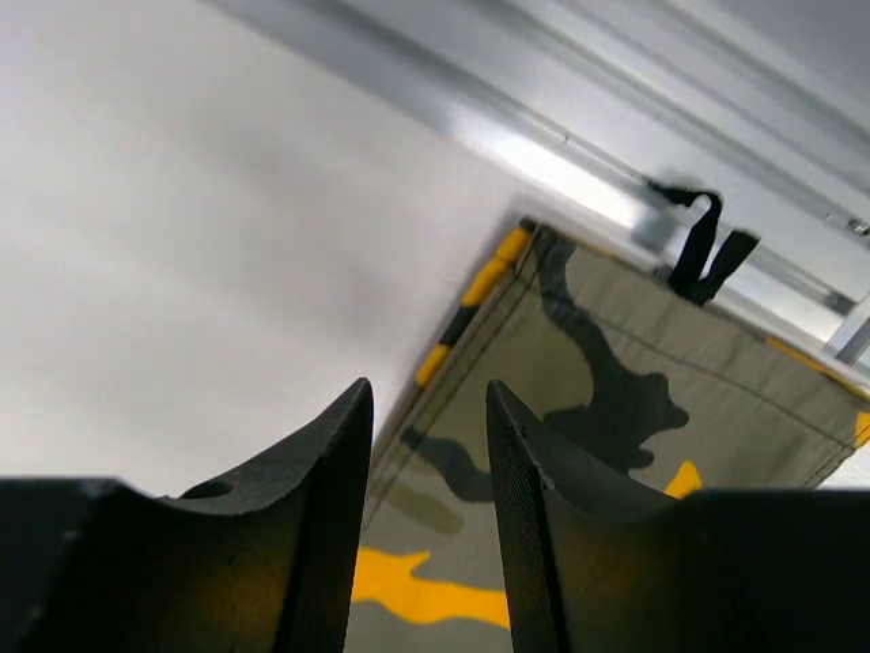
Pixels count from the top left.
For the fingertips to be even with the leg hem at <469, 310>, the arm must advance 60 mm.
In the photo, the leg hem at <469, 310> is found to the right of the gripper.
